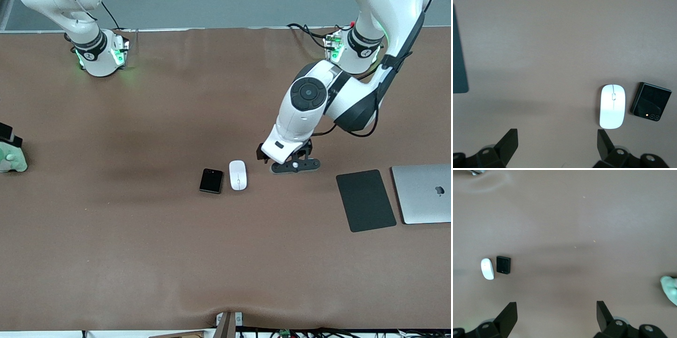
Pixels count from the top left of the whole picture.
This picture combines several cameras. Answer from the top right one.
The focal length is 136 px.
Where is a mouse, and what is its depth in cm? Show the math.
Position in the image: (612, 106)
Edges: (611, 128), (614, 84)
Apparent span = sqrt((614 - 611)^2 + (128 - 84)^2) = 44 px
Real span: about 11.0 cm
Depth = focal length * real span / apparent span = 136 * 11.0 / 44 = 34.0 cm
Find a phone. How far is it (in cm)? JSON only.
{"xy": [651, 106], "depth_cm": 32.7}
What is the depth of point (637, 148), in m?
0.358
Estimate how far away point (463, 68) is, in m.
0.324
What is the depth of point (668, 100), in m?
0.338
